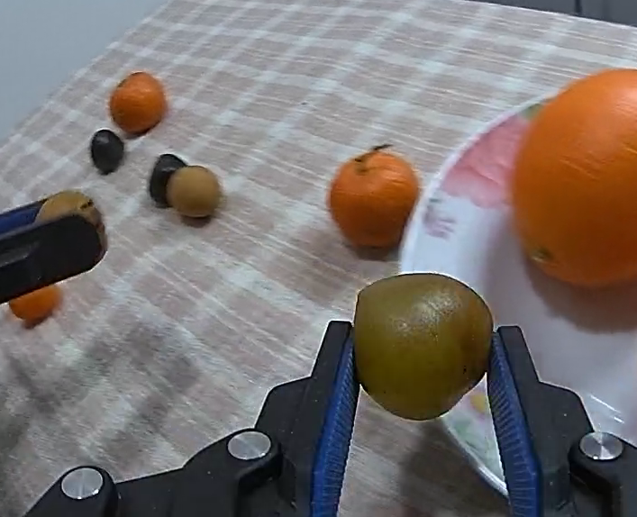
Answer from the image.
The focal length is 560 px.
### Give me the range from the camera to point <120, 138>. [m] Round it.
approximately 0.32 m

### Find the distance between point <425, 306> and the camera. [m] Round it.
approximately 0.11 m

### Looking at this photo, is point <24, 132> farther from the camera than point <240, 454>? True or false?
true

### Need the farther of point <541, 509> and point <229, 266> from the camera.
point <229, 266>

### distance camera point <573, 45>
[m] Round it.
approximately 0.27 m

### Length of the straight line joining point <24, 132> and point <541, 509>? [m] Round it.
approximately 0.45 m

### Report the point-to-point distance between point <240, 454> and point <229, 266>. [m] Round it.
approximately 0.17 m

